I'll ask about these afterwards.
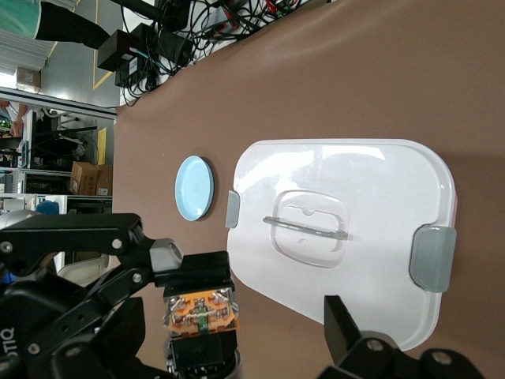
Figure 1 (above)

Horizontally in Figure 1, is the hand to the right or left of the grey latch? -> Left.
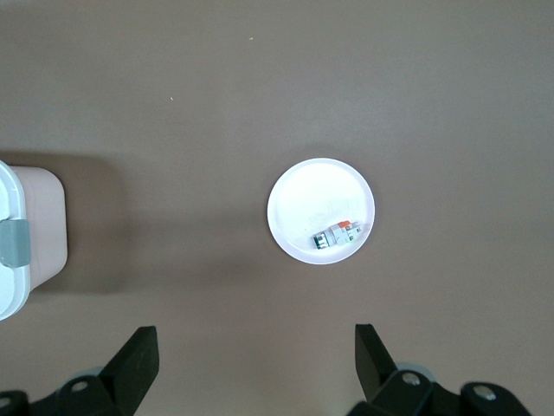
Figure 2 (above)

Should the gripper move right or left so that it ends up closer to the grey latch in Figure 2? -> Left.
